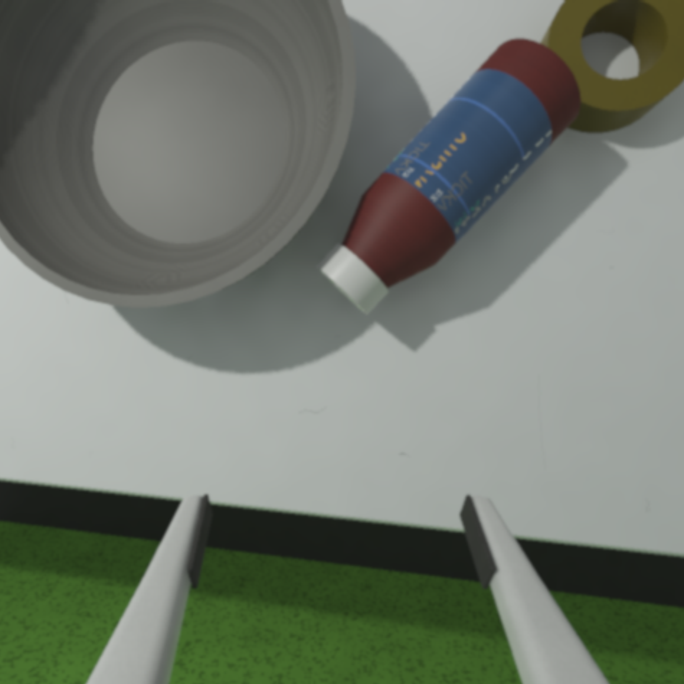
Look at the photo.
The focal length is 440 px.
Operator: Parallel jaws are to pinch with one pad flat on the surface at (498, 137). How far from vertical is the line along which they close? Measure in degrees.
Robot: around 18 degrees
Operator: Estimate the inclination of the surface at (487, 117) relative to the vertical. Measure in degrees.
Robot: around 85 degrees
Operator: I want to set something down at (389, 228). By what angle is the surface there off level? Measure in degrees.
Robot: around 21 degrees
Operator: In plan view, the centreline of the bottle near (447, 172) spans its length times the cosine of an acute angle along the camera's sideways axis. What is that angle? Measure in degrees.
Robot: around 46 degrees
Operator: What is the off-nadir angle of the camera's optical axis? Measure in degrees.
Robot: around 4 degrees
